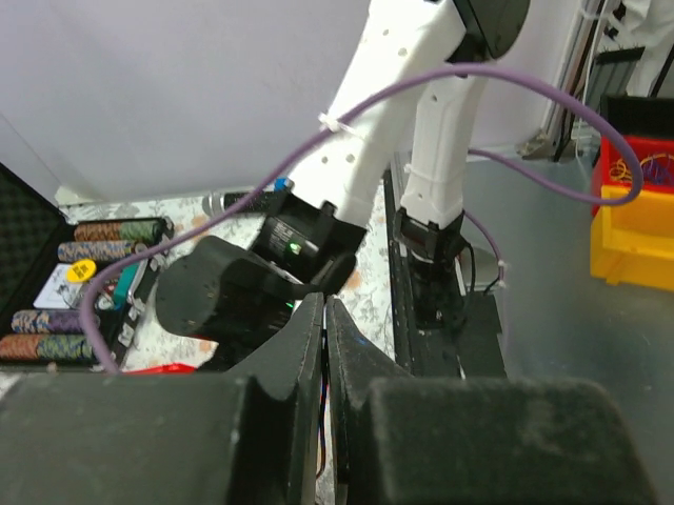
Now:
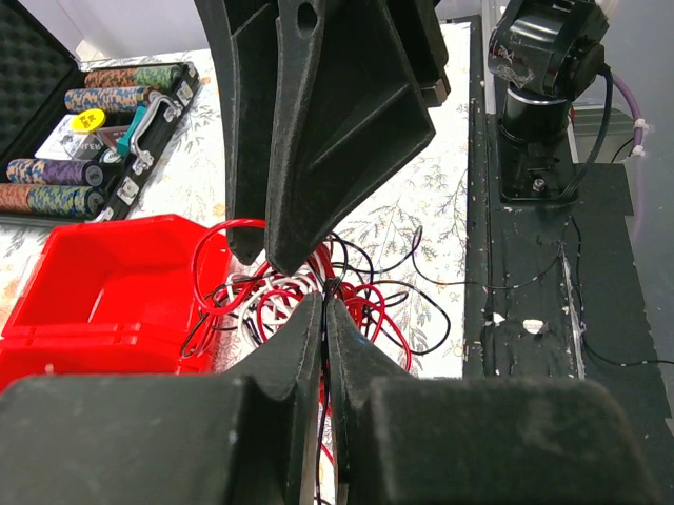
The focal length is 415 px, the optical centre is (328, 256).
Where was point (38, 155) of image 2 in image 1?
[37, 304]
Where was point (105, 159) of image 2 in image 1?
[100, 305]
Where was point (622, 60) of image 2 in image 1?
[487, 213]
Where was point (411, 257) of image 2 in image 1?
hidden
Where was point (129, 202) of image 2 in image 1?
[127, 344]
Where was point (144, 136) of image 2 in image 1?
[138, 288]
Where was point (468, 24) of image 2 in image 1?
[382, 181]
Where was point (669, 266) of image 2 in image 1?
[525, 370]
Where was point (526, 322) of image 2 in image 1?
hidden
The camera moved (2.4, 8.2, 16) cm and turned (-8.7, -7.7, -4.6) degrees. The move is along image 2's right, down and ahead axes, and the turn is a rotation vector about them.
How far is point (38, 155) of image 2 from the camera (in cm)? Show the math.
Match in image 1: (37, 304)
Lens distortion: small
With the camera's turn undone = (37, 304) rotated by (8.7, 7.7, 4.6) degrees = (114, 220)
Shift in x = 114 - 38 = 76 px
Pixels from centre = 114 - 328 = -214 px
Depth = (focal length × move right - pixels from centre × move ahead) / shift = (415 × 2.4 - (-214) × 16) / 76 = (996 - (-3424)) / 76 = 4420 / 76 = 58.2 cm
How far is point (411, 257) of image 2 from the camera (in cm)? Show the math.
Match in image 1: hidden, so can't triangulate
Depth by eye ≈ 40.3 cm
